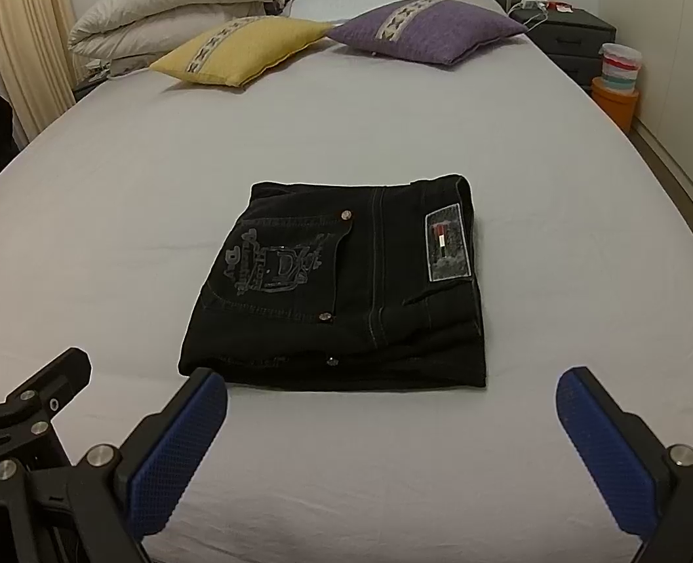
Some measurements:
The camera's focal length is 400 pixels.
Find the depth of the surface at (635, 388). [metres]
0.270 m

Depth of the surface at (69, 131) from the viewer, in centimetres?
110.8 cm

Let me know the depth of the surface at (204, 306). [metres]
0.375 m

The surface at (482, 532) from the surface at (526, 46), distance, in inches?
48.8 in

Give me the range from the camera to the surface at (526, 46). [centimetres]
97.9 cm

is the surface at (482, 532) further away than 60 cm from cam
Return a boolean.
false

